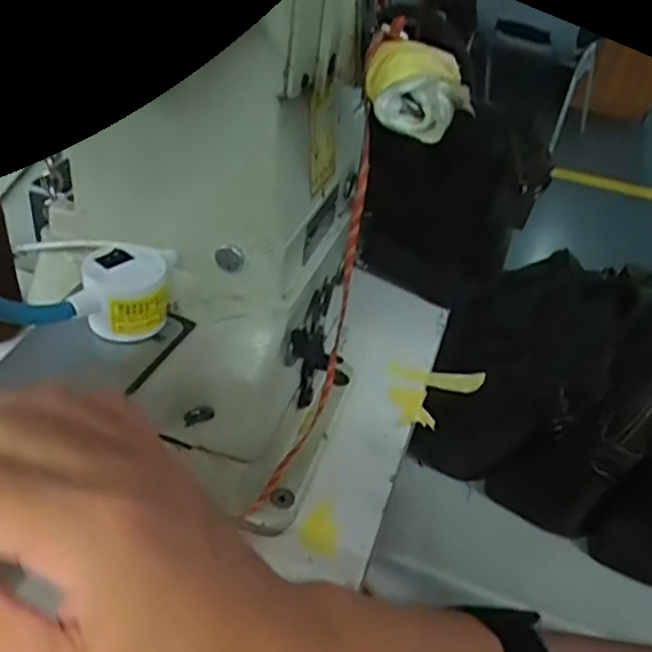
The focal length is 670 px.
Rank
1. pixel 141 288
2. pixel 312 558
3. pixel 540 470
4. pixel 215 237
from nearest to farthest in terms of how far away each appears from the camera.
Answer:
pixel 141 288
pixel 215 237
pixel 312 558
pixel 540 470

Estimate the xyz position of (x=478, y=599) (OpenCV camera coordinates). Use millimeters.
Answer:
(147, 263, 640)

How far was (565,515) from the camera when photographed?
65.3 cm

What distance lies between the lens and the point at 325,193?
0.368m

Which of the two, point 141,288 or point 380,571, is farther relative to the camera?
point 380,571

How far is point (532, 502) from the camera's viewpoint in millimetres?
672

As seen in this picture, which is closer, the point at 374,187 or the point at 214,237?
the point at 214,237

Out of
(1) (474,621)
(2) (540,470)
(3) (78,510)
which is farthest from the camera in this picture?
(2) (540,470)

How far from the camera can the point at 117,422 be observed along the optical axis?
0.225 metres

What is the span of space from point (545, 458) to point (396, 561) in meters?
0.176

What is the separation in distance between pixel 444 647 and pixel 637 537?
17.65 inches

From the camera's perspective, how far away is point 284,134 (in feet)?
0.978

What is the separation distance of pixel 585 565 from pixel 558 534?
0.038 metres

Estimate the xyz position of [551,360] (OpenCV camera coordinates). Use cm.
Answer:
(19.9, 3.1, 58.8)

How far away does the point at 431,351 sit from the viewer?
0.571 m

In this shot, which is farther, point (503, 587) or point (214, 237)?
point (503, 587)

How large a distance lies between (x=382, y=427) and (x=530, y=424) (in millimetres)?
176

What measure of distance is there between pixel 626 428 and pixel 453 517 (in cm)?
19.9

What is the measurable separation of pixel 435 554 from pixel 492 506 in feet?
0.292

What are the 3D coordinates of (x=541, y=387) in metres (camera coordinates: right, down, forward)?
(0.188, 0.053, 0.580)

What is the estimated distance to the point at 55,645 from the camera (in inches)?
7.19

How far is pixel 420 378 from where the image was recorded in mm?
544

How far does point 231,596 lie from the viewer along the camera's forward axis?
7.78 inches
